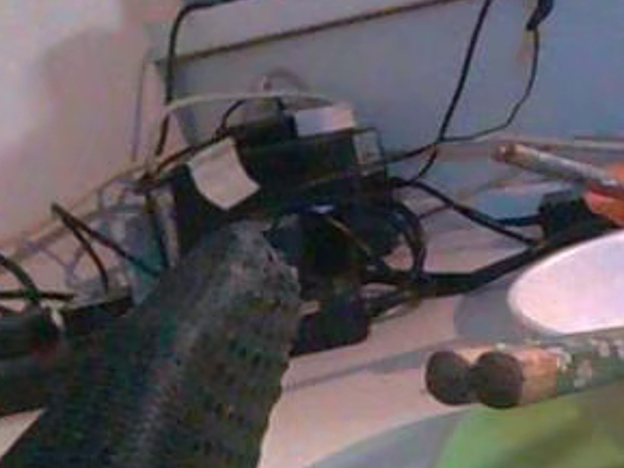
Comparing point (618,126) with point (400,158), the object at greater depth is point (400,158).
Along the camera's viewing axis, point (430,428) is 12.7 in out.
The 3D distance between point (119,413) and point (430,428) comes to 10.4 in.
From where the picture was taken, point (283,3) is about 29.5 in away.
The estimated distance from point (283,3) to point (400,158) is 6.6 in.
